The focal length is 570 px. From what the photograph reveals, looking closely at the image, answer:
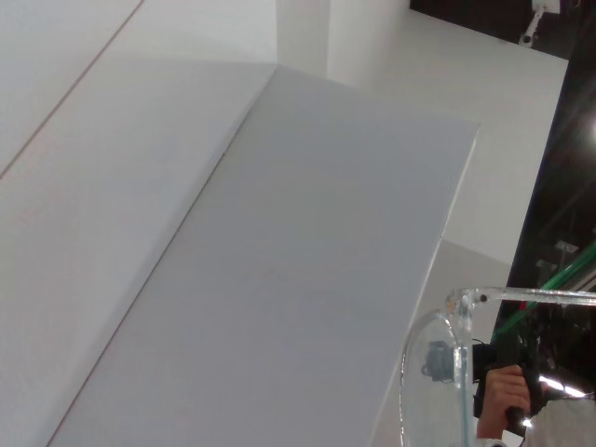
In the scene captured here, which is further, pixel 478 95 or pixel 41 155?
pixel 478 95

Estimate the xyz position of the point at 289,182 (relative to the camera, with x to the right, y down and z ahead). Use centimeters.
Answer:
(-0.4, -7.1, 90.2)

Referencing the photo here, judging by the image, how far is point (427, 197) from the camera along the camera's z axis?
89.3 cm

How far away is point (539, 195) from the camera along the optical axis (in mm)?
3569

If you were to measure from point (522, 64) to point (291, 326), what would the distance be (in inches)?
73.99

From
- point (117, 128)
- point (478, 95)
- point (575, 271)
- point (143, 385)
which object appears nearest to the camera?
point (117, 128)

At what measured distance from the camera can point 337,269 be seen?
0.83m

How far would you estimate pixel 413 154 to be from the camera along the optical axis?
930 millimetres

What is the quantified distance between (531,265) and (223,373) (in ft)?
11.73

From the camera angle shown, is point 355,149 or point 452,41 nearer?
point 355,149

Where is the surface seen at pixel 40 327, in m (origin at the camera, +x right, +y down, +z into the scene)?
(-0.267, 0.107, 0.608)

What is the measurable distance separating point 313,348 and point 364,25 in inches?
48.04

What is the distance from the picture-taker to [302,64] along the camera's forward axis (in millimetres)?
1254

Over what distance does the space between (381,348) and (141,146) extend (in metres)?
0.41

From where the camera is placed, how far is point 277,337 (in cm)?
78.6

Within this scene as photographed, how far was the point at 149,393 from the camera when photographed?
752 mm

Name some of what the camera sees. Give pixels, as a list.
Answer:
- clear glasses (458, 354)

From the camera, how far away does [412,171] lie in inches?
35.98
